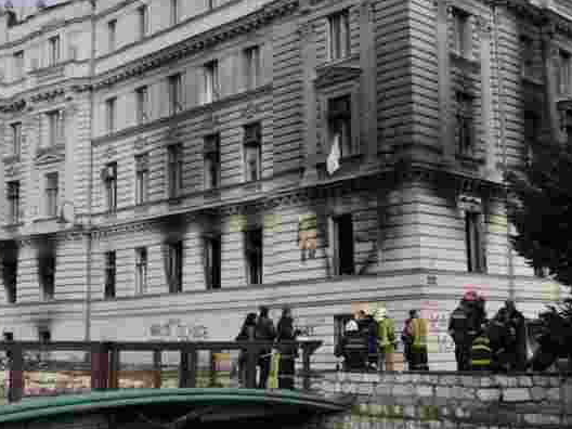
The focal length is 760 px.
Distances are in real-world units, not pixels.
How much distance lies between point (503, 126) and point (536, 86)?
3.07 metres

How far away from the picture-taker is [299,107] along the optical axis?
27.9m

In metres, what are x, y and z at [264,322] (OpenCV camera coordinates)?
(-0.53, 2.75, 19.23)

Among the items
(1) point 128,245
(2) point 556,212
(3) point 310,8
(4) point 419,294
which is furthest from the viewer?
(1) point 128,245

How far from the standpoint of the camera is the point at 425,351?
18754 mm

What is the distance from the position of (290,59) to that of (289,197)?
5.22 meters

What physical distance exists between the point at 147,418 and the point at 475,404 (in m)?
6.11

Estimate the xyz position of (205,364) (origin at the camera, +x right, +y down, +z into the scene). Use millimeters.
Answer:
(-1603, 2989, 15048)

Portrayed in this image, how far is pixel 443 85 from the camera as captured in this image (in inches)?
1025

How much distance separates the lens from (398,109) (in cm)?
2493

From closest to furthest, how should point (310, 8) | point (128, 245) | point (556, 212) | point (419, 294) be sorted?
point (556, 212) < point (419, 294) < point (310, 8) < point (128, 245)

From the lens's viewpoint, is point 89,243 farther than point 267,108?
Yes

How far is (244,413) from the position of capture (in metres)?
15.8

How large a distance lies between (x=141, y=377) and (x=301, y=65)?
649 inches

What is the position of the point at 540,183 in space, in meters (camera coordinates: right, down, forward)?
(4.17, -0.51, 12.40)

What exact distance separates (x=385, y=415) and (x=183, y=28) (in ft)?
71.7

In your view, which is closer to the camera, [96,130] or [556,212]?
[556,212]

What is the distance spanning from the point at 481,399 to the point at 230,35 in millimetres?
20569

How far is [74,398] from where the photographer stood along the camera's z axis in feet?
36.5

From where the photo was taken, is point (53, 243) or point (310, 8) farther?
point (53, 243)

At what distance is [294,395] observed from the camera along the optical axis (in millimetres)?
15581

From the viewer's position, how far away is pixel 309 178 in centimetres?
2703

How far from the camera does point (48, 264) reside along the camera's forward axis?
37.0 m
